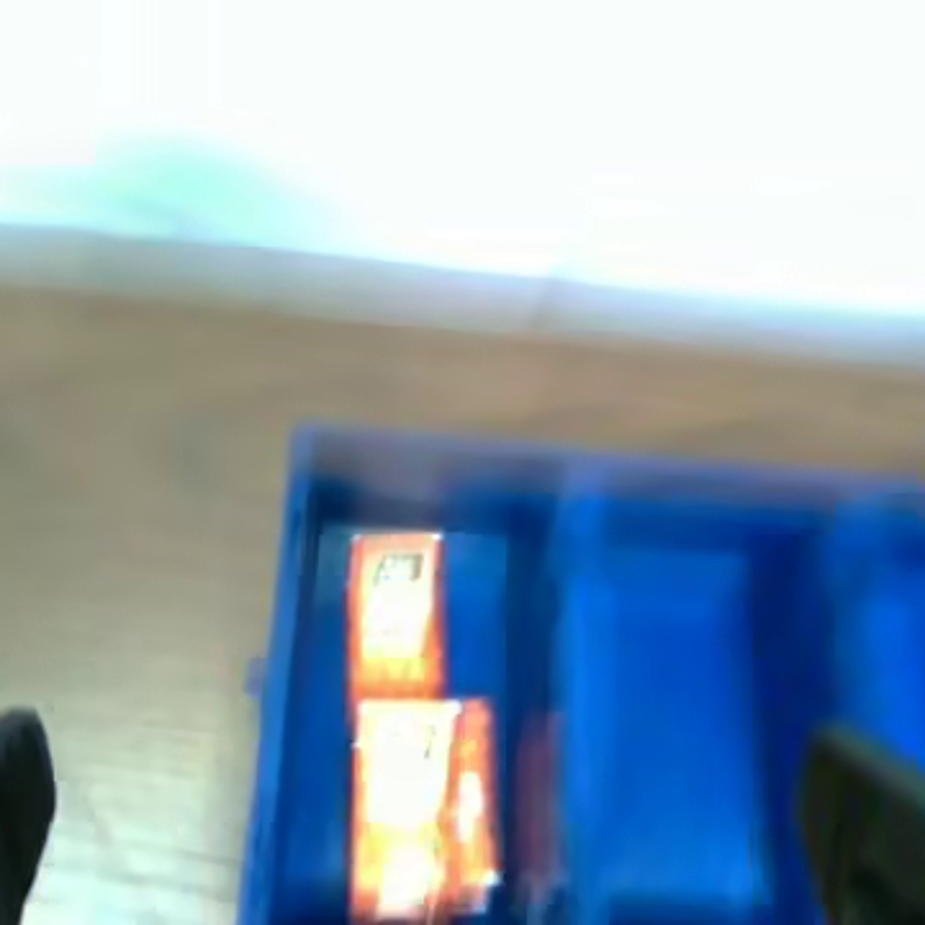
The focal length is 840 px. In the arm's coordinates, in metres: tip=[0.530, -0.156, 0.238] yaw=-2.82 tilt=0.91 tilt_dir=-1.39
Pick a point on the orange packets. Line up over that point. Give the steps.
Orange packets: at (394, 612)
Where the gripper would land: (329, 821)
Offset right in the image ≈ 0.019 m
Offset up in the image ≈ 0.075 m
Image right, in the arm's axes = (cos(yaw), sin(yaw)) = (cos(-2.82), sin(-2.82)) = (-0.949, -0.316)
Image up, in the arm's axes = (-sin(yaw), cos(yaw)) = (0.316, -0.949)
Move = offset right × image right + offset up × image up = 0.019 × (-0.949, -0.316) + 0.075 × (0.316, -0.949) = (0.006, -0.077) m
Goal = tip + move = (0.530, -0.156) + (0.006, -0.077) = (0.536, -0.233) m
Length of the move = √(0.006² + (-0.077)²) = 0.077 m
Lined up before moving (within 0.02 m)? 0.077 ≥ 0.02, so no
